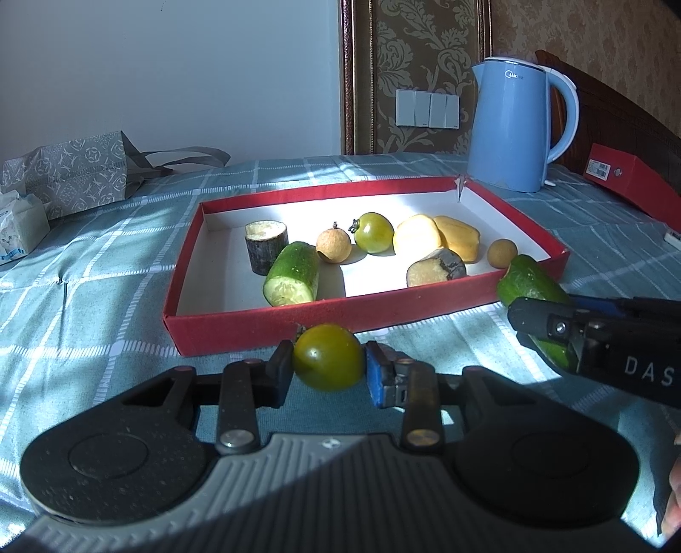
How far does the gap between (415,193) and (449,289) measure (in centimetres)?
20.8

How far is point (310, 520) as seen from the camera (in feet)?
0.13

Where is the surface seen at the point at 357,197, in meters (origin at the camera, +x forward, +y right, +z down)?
(0.354, 0.030, -0.083)

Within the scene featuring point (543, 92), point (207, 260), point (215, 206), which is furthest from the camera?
point (543, 92)

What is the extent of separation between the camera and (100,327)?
0.20 metres

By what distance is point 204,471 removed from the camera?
0.05 metres

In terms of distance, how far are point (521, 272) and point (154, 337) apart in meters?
0.24

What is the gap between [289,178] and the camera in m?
0.49

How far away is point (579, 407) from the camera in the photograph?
135 mm

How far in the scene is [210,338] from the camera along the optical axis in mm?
172

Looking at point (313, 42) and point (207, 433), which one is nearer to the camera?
point (207, 433)

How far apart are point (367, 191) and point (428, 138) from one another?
0.47m

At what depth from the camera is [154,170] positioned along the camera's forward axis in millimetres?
533

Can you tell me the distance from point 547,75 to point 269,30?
57.7 cm

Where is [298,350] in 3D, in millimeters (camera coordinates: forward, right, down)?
(137, -14, 35)

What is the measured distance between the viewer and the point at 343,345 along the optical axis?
5.31 inches

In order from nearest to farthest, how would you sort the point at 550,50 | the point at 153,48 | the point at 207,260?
the point at 207,260
the point at 153,48
the point at 550,50

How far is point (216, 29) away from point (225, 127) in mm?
249

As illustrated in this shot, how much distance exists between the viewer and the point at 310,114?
0.67 m

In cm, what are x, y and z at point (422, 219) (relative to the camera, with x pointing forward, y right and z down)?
(24.7, 7.4, -4.1)

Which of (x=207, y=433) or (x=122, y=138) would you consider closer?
(x=207, y=433)

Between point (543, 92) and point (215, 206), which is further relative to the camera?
point (543, 92)

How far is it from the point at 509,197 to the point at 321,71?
0.49 m
